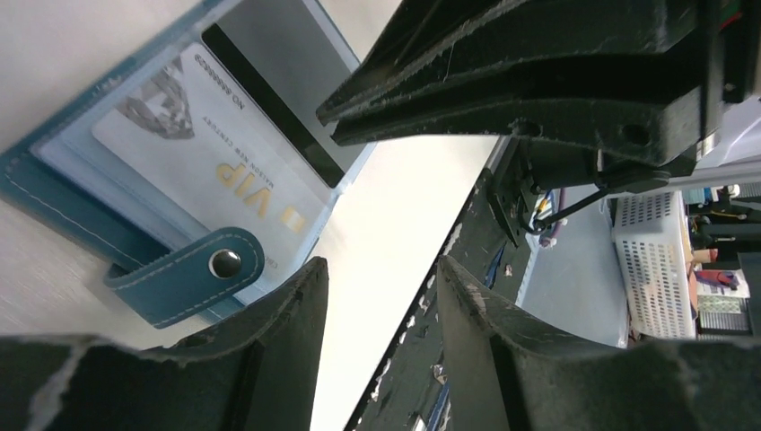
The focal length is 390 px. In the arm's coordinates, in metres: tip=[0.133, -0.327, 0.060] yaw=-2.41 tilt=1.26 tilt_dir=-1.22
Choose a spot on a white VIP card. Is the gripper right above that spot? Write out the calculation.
White VIP card: at (188, 130)
Spot straight below the gripper: (298, 271)
Offset right in the image: about -0.060 m
Offset up in the image: about 0.048 m
Image right, in the arm's axes = (cos(yaw), sin(yaw)) = (cos(-2.41), sin(-2.41)) = (-0.744, -0.668)
Image up, in the arm's axes = (-sin(yaw), cos(yaw)) = (0.668, -0.744)
Move = offset right * image right + offset up * image up = -0.060 * (-0.744, -0.668) + 0.048 * (0.668, -0.744) = (0.077, 0.004) m
Target = tip + move = (0.133, -0.327) + (0.077, 0.004) = (0.210, -0.323) m
Distance to move = sqrt(0.077^2 + 0.004^2) = 0.077 m
Lined up (within 0.02 m)? 0.077 >= 0.02, so no
